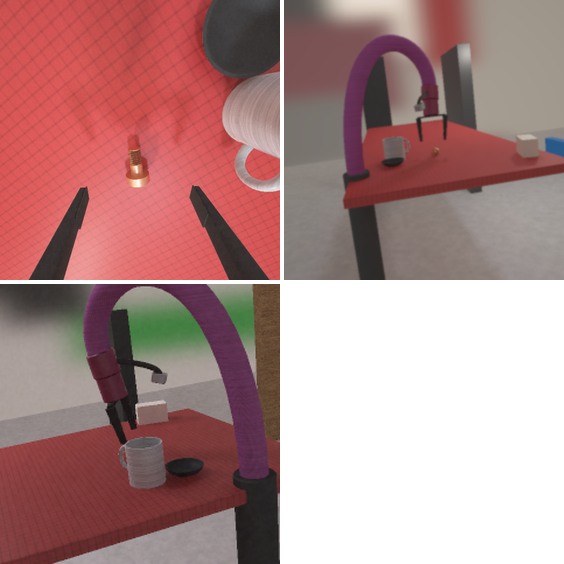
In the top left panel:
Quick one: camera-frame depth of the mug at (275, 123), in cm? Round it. 12 cm
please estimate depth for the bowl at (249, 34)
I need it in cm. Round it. 17 cm
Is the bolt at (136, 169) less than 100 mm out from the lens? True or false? false
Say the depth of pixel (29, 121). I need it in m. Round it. 0.19 m
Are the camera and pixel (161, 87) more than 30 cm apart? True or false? false
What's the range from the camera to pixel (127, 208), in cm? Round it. 23 cm
